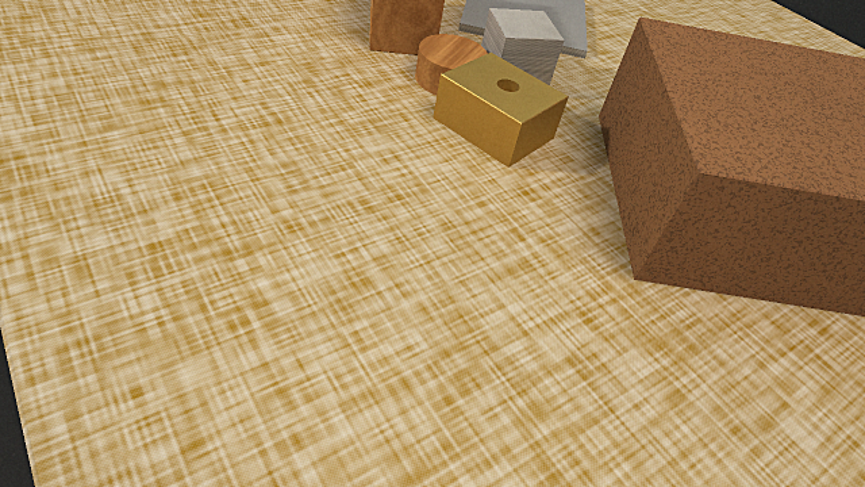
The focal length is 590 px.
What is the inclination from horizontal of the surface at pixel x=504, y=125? 90 degrees.
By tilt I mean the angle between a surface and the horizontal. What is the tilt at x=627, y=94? 90 degrees.
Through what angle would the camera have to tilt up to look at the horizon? 45 degrees.
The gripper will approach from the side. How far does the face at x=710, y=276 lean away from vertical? 0 degrees.
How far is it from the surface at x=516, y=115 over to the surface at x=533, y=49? 0.08 metres.
